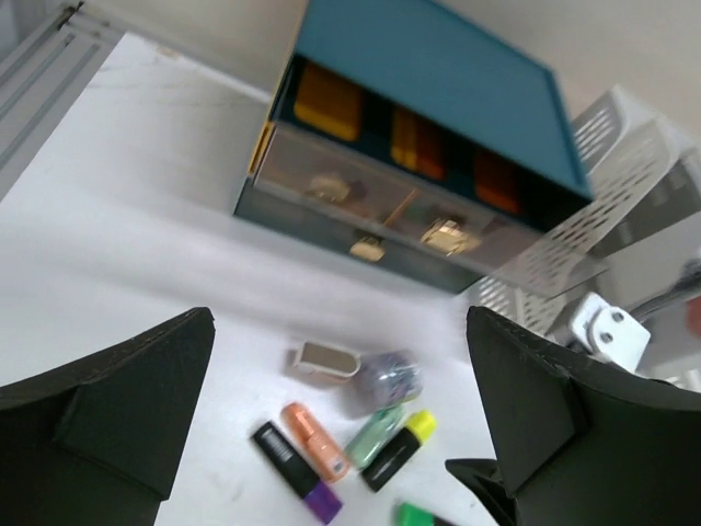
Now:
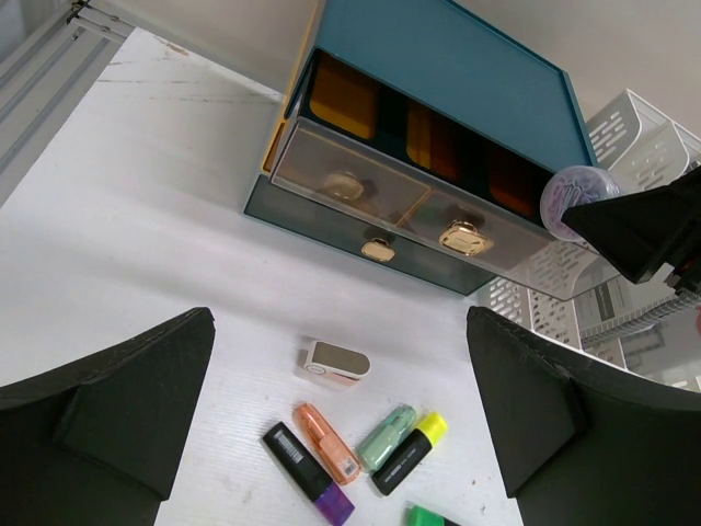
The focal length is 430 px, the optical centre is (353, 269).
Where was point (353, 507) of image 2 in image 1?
[341, 504]
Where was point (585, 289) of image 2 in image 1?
[573, 285]
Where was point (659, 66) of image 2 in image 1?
[647, 62]
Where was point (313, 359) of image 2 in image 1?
[302, 359]
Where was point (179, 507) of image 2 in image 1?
[168, 505]
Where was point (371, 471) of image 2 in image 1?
[360, 469]
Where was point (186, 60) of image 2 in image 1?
[176, 65]
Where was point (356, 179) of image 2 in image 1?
[342, 181]
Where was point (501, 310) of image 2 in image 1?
[493, 308]
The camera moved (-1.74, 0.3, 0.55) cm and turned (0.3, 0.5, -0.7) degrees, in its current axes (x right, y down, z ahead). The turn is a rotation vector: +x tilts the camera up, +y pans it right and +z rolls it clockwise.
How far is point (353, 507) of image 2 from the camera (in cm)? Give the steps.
Match in image 1: (341, 504)
Lens distortion: small
Corrected for the turn = (341, 504) rotated by (-0.3, -0.5, 0.7) degrees = (334, 507)
Disparity in x = 334 - 353 = -19 px
Pixels from centre = 334 - 353 = -19 px
Depth = (focal length · move right - pixels from centre · move ahead) / disparity = (430 · (-1.74) - (-19) · 0.55) / (-19) = (-748.2 - (-10.45)) / (-19) = -737.75 / (-19) = 38.8 cm
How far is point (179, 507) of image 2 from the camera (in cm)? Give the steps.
Match in image 1: (168, 505)
Lens distortion: small
Corrected for the turn = (168, 505) rotated by (-0.3, -0.5, 0.7) degrees = (160, 507)
Disparity in x = 160 - 179 = -19 px
Pixels from centre = 160 - 353 = -193 px
Depth = (focal length · move right - pixels from centre · move ahead) / disparity = (430 · (-1.74) - (-193) · 0.55) / (-19) = (-748.2 - (-106.15)) / (-19) = -642.05 / (-19) = 33.8 cm
